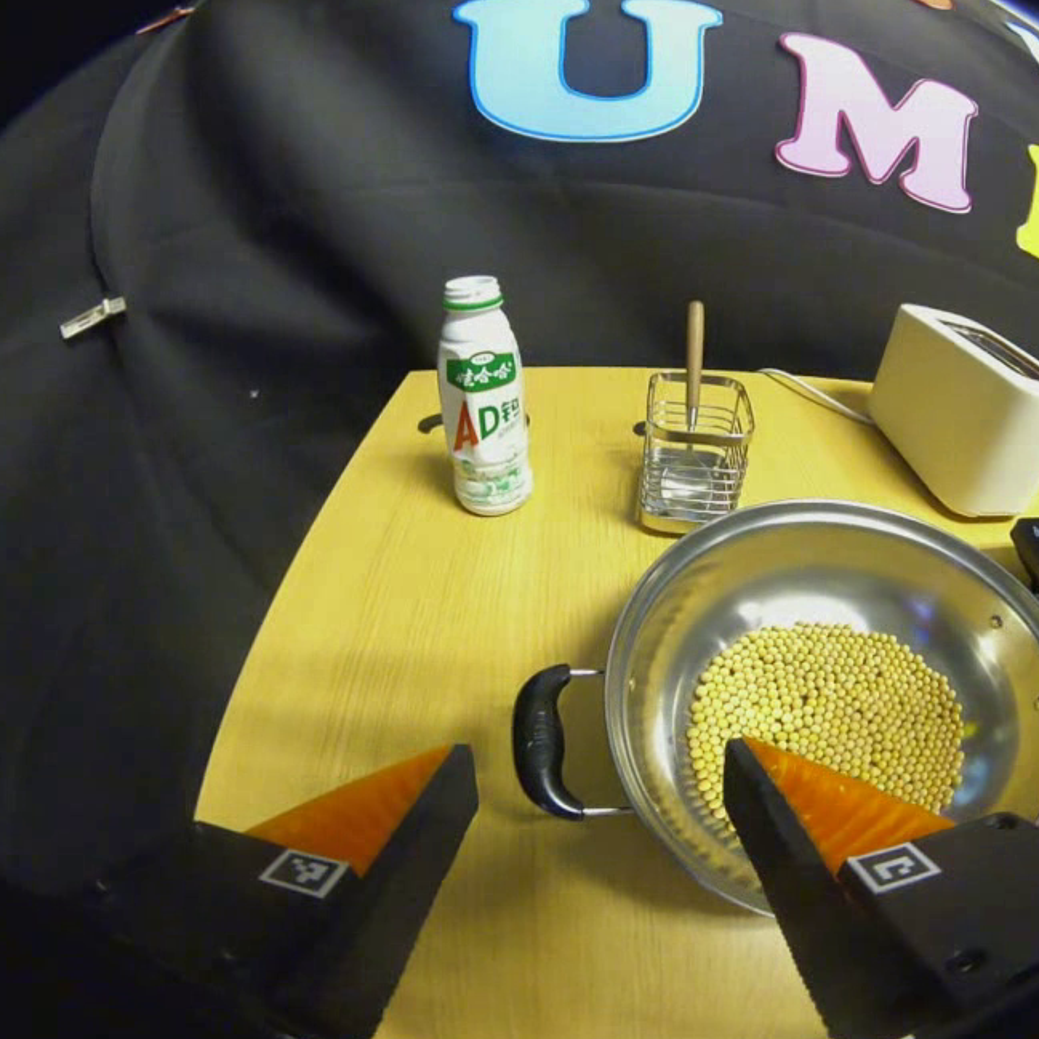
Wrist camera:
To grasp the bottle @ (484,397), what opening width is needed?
0.058 meters
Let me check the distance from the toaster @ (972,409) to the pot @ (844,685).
0.308 meters
